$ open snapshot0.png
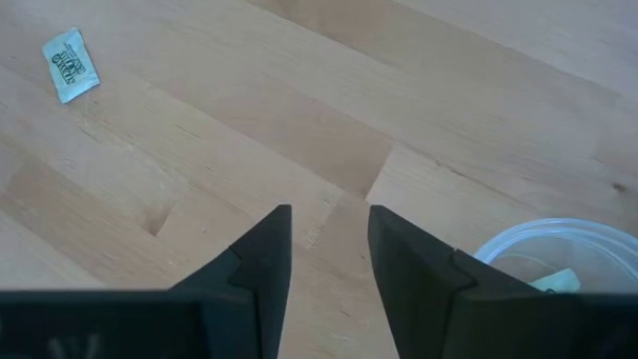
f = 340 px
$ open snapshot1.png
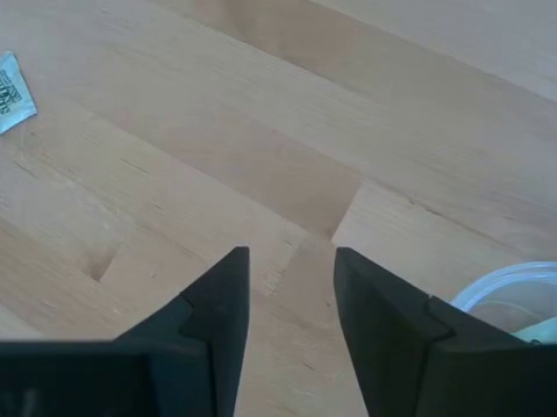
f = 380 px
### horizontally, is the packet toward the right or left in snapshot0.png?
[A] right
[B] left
A

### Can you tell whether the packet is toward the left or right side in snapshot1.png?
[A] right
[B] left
A

